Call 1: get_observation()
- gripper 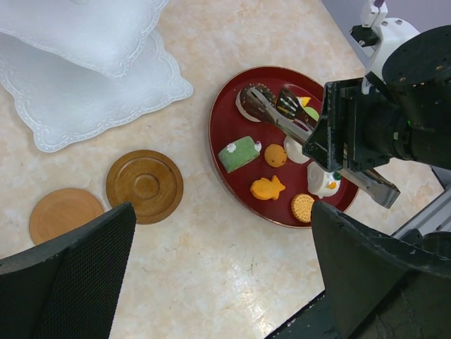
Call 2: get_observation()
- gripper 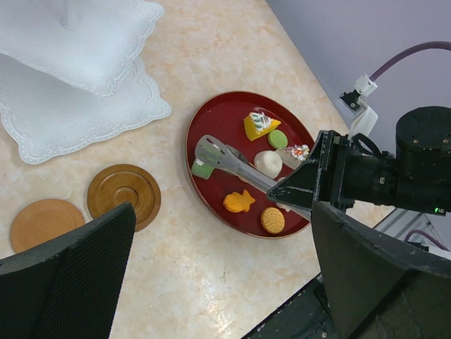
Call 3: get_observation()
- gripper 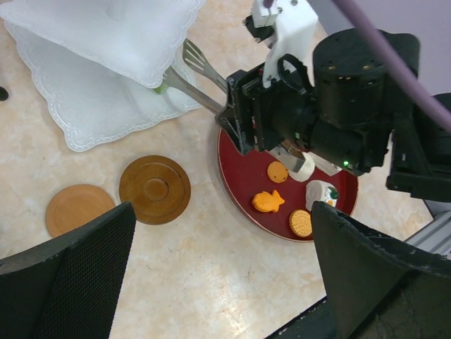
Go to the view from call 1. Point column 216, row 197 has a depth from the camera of 479 millimeters.
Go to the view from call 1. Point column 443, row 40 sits 205 millimeters from the camera.
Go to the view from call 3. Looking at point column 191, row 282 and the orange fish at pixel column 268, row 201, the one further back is the orange fish at pixel column 268, row 201.
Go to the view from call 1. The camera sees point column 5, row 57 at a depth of 423 millimeters.
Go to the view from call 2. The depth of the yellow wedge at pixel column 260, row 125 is 592 millimeters.
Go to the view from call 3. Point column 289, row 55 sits 283 millimeters from the camera.
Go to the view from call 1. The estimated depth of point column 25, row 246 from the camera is 374 millimeters.
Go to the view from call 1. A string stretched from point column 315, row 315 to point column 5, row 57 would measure 593 millimeters.
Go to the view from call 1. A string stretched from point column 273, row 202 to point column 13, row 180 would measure 375 millimeters.
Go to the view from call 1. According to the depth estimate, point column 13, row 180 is 392 millimeters from the camera.
